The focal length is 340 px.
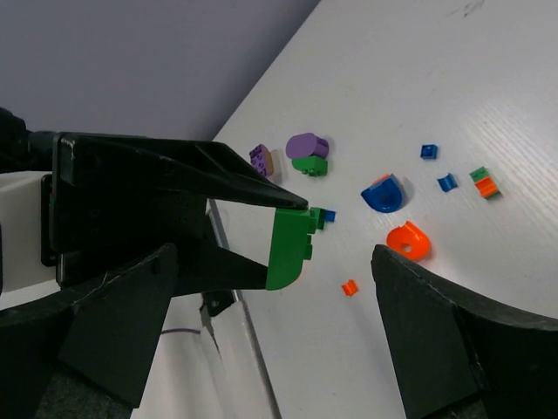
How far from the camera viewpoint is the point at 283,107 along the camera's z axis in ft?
2.01

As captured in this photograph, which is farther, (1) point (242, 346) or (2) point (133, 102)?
(2) point (133, 102)

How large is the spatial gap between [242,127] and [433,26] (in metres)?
0.38

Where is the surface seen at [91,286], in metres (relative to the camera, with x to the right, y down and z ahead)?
(-0.054, 0.022, 0.094)

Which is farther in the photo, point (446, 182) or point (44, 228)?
point (446, 182)

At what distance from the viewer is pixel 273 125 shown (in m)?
0.63

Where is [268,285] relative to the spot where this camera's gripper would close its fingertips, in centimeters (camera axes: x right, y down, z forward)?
(-0.4, 2.7, 4.9)

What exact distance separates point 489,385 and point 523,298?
329mm

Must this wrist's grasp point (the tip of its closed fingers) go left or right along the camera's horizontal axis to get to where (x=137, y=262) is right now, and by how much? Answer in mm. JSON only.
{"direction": "left", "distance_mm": 45}

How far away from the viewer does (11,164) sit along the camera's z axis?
0.20 metres

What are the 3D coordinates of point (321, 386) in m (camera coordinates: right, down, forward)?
(0.049, 0.245, 0.468)

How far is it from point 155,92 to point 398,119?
0.48 m

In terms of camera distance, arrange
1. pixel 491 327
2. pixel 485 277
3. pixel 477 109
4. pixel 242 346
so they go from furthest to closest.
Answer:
pixel 242 346 → pixel 477 109 → pixel 485 277 → pixel 491 327

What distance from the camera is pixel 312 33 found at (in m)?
0.59

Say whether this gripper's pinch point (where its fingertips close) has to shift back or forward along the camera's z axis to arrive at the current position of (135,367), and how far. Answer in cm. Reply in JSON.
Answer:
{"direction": "back", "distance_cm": 4.3}

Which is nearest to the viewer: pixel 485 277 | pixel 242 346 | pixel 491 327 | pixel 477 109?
pixel 491 327

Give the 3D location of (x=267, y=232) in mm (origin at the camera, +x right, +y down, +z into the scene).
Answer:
(-32, 43, 591)

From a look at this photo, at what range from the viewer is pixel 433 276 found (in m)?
0.10

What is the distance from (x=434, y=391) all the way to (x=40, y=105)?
761 mm

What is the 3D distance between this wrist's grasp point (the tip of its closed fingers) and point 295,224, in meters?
0.04

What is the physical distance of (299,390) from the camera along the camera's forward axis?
0.49 m

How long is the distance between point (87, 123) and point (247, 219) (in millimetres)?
380

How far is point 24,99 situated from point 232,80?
0.38 m

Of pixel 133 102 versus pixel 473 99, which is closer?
pixel 473 99

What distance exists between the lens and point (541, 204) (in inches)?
12.89

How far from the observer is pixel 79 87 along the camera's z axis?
0.62 m

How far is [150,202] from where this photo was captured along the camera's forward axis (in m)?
0.20
